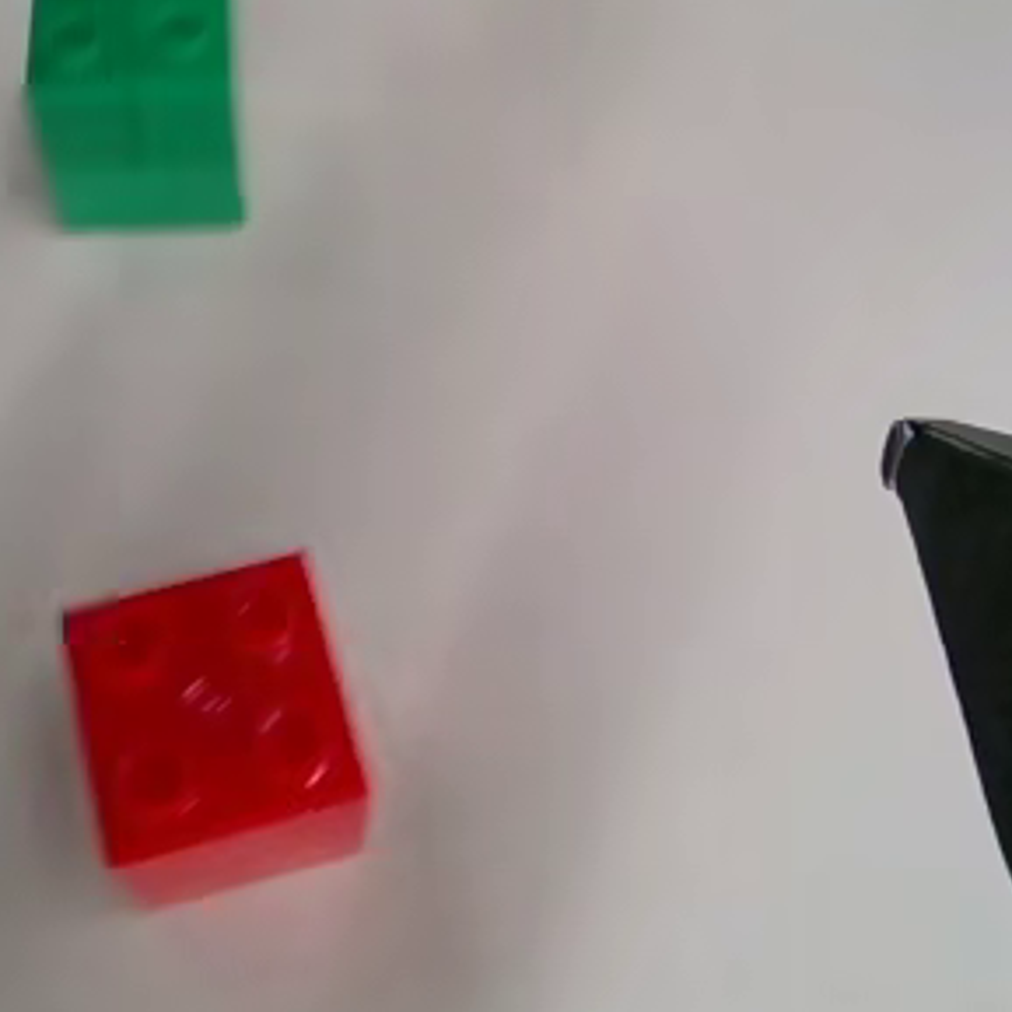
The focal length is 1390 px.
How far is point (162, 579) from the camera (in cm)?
19.9
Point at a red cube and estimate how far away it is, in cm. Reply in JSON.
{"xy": [215, 723], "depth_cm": 15.6}
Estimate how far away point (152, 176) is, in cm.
21.7
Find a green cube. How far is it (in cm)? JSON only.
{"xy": [127, 68], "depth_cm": 20.1}
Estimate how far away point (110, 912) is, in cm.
17.6
